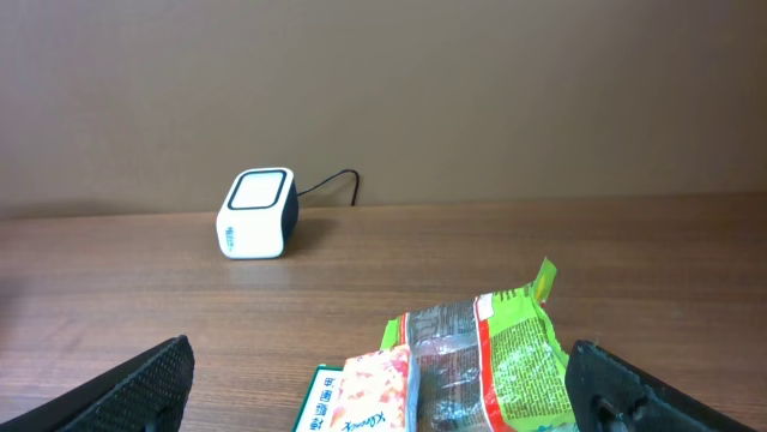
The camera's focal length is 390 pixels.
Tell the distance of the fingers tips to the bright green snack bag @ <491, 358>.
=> 0.189 m
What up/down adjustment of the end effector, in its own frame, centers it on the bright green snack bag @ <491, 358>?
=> down by 0.122 m
